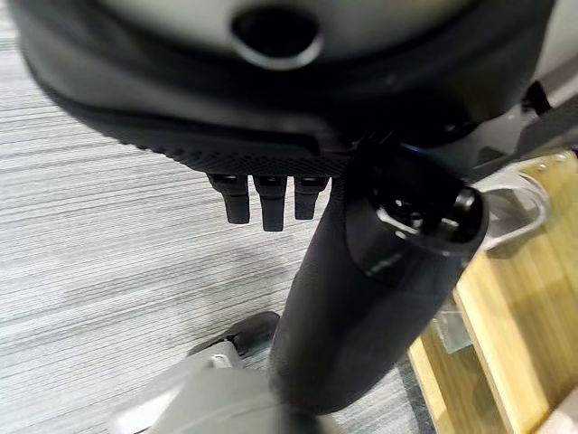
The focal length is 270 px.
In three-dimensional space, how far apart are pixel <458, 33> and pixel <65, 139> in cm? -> 68.5 cm
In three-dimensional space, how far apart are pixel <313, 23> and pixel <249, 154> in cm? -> 3.7 cm
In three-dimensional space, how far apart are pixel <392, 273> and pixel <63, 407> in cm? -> 65.4 cm
